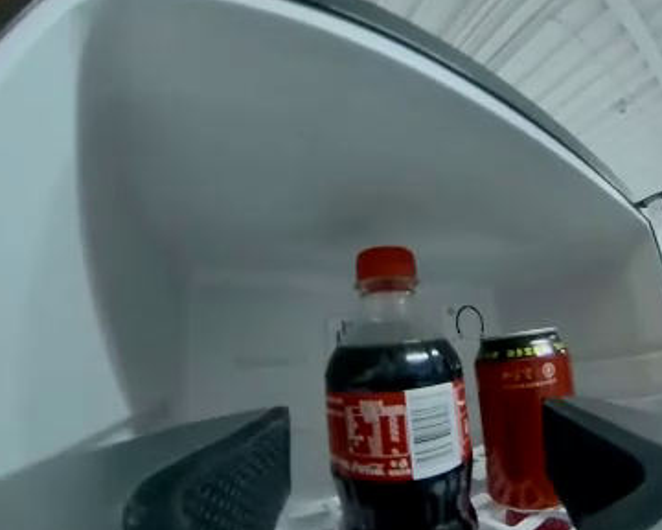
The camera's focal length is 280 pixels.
Question: Any idea how far the red can at (526,405) is from the point at (578,172), in inches? Reply in plain English.
Answer: Measured in 3D, the distance from the red can at (526,405) to the point at (578,172) is 5.1 inches.

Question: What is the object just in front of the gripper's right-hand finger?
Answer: A red drink can

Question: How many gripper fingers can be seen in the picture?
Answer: There are two gripper fingers.

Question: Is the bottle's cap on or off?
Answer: On

